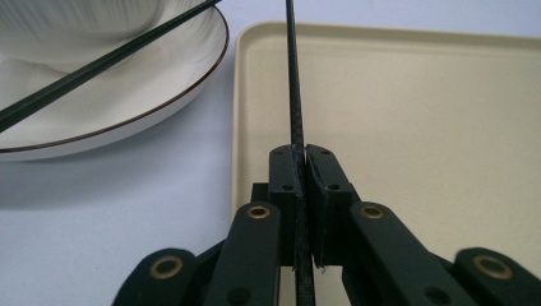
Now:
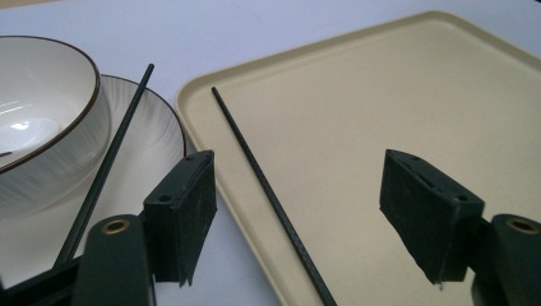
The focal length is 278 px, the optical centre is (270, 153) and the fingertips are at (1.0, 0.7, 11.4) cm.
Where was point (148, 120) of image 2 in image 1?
[203, 40]
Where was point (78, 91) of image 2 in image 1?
out of view
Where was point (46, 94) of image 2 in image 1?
out of view
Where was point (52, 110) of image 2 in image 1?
out of view
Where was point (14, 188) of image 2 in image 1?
[20, 12]
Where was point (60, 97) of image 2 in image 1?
out of view
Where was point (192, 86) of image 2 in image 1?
[266, 29]
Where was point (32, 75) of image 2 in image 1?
out of view
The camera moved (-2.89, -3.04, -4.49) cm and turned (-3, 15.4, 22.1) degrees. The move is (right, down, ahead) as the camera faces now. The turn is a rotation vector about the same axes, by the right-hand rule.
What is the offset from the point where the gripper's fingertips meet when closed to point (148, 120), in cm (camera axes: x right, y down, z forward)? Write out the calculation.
Same point in image 1: (203, 40)
Lens distortion: small
Without the rotation = (203, 40) rotated by (3, -15.4, -22.1) degrees = (66, 61)
Parallax in x = 66 - 148 = -82 px
Pixels from centre = 66 - 270 = -204 px
Depth = (focal length × move right - pixels from centre × move ahead) / parallax = (278 × (-2.89) - (-204) × (-4.49)) / (-82) = (-803.42 - 915.96) / (-82) = -1719.38 / (-82) = 21.0 cm
Right of the camera = (x - centre x) × depth / focal length = (148 - 270) × 21.0 / 278 = -9.2 cm
Down from the camera = (y - centre y) × depth / focal length = (120 - 153) × 21.0 / 278 = -2.5 cm
From the fingertips = (right, down, depth) - fingertips = (-9.2, -2.5, 21.0) - (1.0, 0.7, 11.4) = (-10.2, -3.2, 9.6) cm
Between the fingers? no
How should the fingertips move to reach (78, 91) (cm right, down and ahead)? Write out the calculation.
Same point in image 1: out of view, so can't triangulate
Depth ≈ 17.9 cm
Right of the camera ≈ -12.5 cm
Down from the camera ≈ -4.1 cm
From the fingertips = (right, down, depth) - fingertips = (-12.5, -4.1, 17.9) - (1.0, 0.7, 11.4) = (-13.5, -4.8, 6.5) cm
Between the fingers? no
